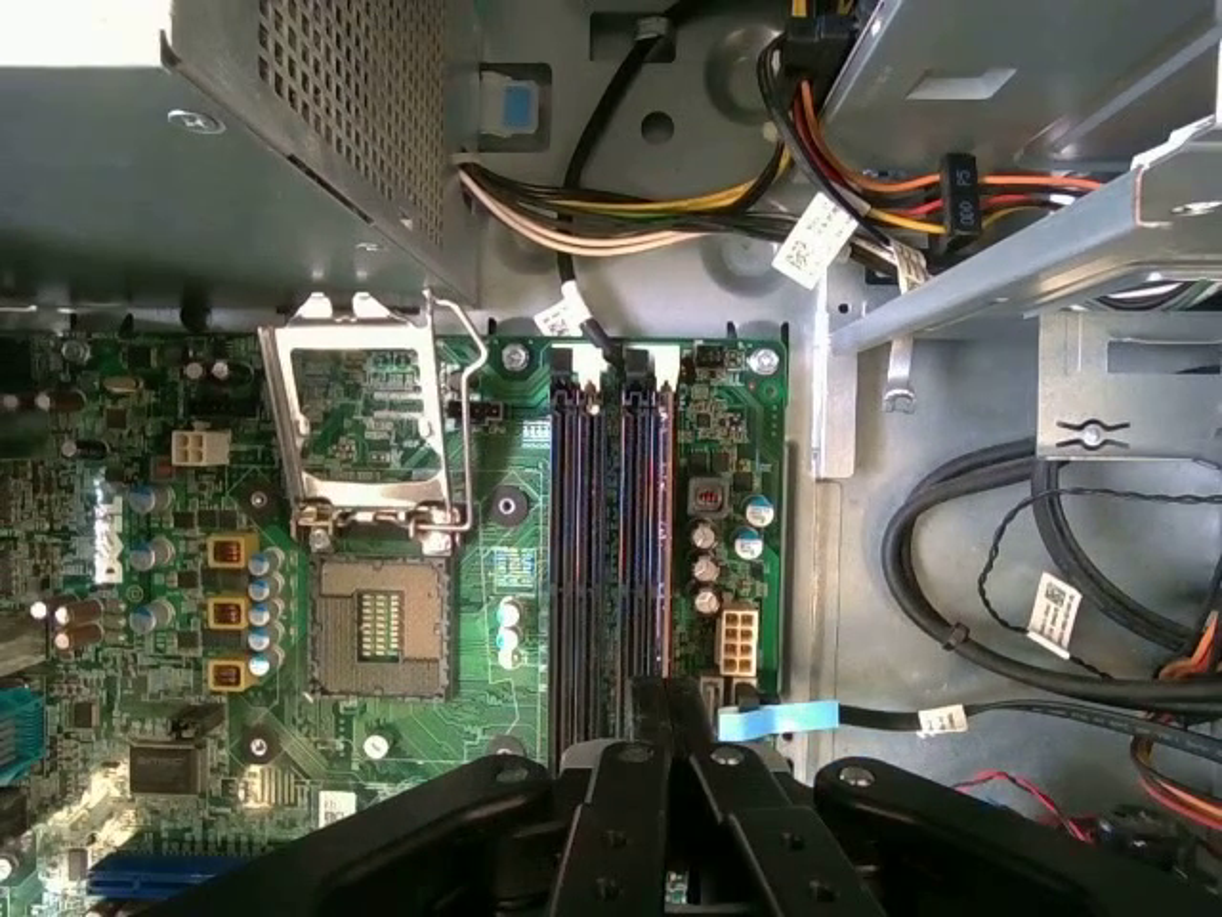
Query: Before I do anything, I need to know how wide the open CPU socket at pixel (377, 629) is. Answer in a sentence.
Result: For the open CPU socket at pixel (377, 629), the width is 0.039 metres.
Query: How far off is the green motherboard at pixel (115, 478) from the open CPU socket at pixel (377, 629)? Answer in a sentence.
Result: Going straight from the open CPU socket at pixel (377, 629) to the green motherboard at pixel (115, 478) covers 0.091 metres.
